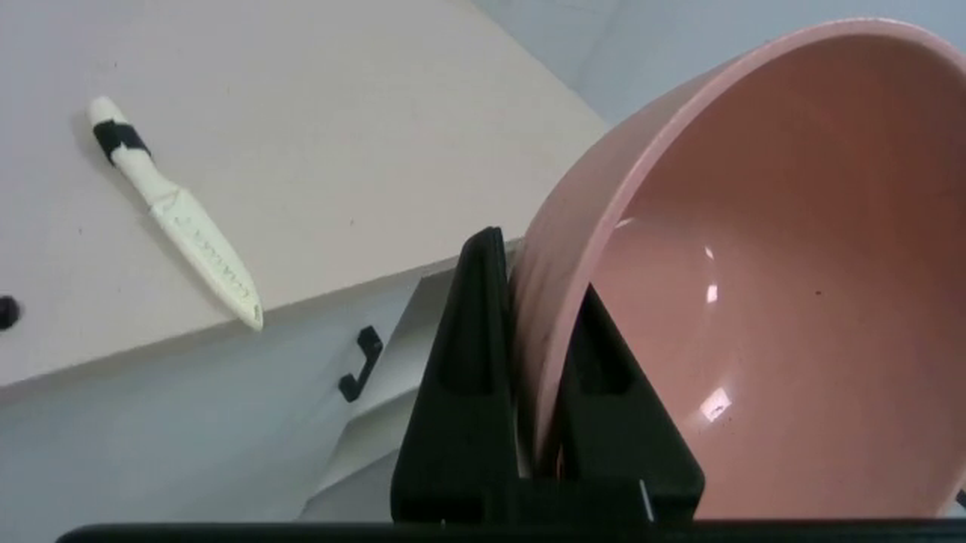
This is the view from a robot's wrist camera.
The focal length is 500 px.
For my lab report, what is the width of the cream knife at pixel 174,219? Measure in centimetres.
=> Looks like 2.8 centimetres.
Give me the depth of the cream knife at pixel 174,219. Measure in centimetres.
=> 30.4 centimetres.
